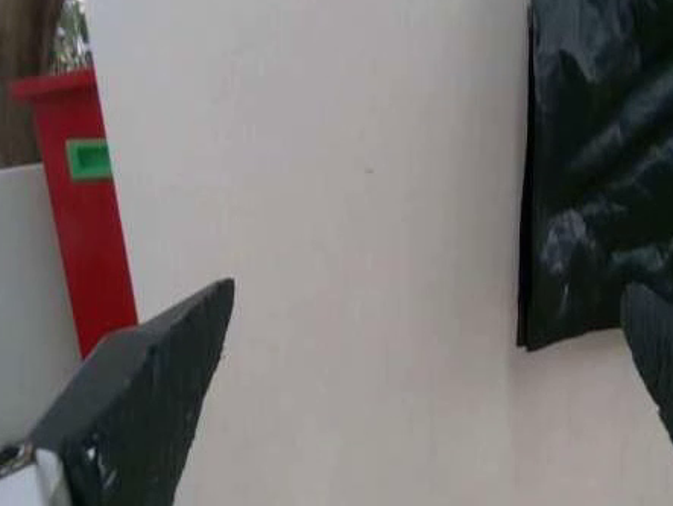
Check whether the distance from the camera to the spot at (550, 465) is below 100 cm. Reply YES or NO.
YES.
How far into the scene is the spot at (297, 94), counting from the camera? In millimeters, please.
I'd say 516 mm.
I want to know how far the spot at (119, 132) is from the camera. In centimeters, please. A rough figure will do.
Close to 54 cm.
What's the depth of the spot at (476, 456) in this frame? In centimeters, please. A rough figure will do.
It's 58 cm away.
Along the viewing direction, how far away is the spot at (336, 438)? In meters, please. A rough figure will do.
That's 0.59 m.
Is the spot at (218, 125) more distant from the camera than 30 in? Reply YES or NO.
NO.
